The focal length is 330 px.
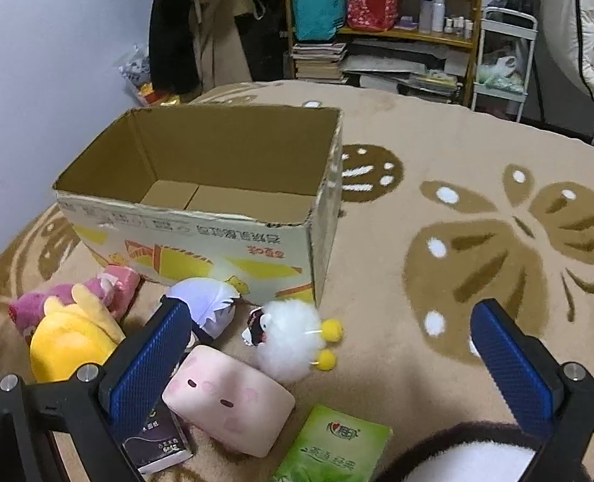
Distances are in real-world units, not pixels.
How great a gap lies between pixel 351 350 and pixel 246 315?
0.09m

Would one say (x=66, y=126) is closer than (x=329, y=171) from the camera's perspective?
No

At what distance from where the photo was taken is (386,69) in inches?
41.58

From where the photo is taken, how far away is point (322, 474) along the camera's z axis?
16.0cm

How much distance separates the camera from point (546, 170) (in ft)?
1.20

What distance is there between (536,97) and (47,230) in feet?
5.29

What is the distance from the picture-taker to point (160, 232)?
0.744 ft

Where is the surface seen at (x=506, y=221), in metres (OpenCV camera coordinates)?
(0.225, -0.016, 0.308)

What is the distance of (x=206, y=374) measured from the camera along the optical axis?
18.9cm

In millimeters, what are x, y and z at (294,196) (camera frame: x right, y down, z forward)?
(-3, -48, 359)

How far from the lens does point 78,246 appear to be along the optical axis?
1.123 ft

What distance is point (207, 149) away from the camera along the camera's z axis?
34.2cm

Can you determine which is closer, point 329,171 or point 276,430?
point 276,430

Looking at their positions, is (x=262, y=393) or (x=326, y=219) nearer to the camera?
(x=262, y=393)

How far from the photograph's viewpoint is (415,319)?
0.835 feet

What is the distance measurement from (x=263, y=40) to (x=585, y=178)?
1204 mm

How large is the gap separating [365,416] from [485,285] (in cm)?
15.8

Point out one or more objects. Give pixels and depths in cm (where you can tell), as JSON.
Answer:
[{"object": "dark tissue pack", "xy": [161, 446], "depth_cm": 17.9}, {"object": "white fluffy sheep", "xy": [290, 338], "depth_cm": 21.6}, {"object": "pink plush bear", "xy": [34, 307]}, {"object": "open cardboard box", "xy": [204, 236], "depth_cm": 21.6}, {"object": "green tissue pack", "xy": [327, 467], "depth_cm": 16.3}, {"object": "yellow plush", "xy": [69, 344], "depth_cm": 16.8}]
